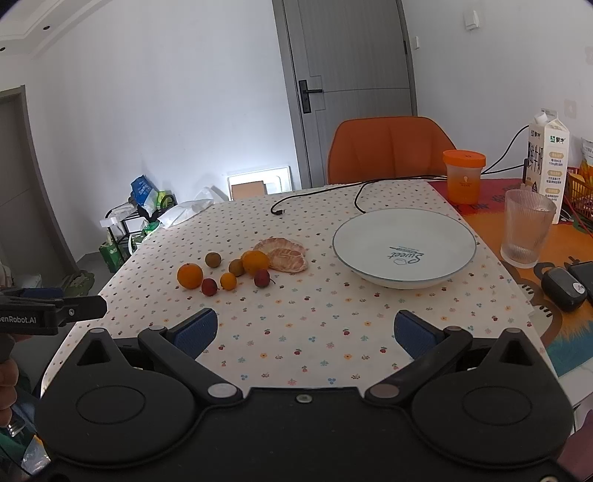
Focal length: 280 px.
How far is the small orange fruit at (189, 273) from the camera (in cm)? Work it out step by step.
True size ≈ 3.9 cm
Endpoints: (189, 263), (189, 289)
Size in the image = 289 − 263 = 26 px
Depth = focal length × true size / size in the image = 280 × 3.9 / 26 = 42.0 cm
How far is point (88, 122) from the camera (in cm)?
163.7
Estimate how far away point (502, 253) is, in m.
0.35
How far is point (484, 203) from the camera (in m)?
0.52
